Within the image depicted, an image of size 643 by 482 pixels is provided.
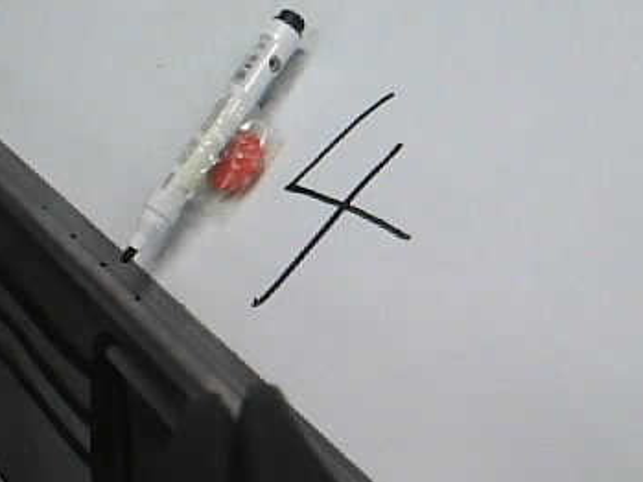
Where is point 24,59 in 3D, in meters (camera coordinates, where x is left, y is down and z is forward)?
(0.175, -0.107, 0.519)

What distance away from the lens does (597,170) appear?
31.1 cm

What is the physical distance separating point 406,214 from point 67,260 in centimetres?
17.3

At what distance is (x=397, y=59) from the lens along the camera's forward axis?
374 mm

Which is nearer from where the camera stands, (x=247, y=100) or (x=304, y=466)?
(x=304, y=466)

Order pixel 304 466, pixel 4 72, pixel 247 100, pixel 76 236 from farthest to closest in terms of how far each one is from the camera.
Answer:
1. pixel 4 72
2. pixel 76 236
3. pixel 247 100
4. pixel 304 466

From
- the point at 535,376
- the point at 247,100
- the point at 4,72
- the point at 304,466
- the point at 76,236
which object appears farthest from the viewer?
the point at 4,72

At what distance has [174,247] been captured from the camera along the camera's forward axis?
392 mm

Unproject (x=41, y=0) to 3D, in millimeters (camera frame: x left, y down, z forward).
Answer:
(171, -147, 536)

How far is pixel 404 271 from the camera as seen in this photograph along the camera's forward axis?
330 millimetres

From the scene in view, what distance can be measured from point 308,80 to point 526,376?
16.8cm

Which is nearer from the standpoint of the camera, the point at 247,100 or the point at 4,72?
the point at 247,100

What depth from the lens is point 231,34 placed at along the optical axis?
0.433 m

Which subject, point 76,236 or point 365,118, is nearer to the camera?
point 365,118

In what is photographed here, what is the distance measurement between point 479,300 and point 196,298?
0.122m

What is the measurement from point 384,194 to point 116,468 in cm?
21.7

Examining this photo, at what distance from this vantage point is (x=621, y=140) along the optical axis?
31.1 centimetres

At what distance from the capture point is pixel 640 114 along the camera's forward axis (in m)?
0.312

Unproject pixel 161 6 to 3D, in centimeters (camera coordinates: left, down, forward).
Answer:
(8.5, -12.5, 47.2)

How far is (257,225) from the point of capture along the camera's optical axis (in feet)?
1.228

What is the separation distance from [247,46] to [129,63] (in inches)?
3.05

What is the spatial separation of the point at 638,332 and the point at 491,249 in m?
0.056

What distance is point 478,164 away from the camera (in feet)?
1.097
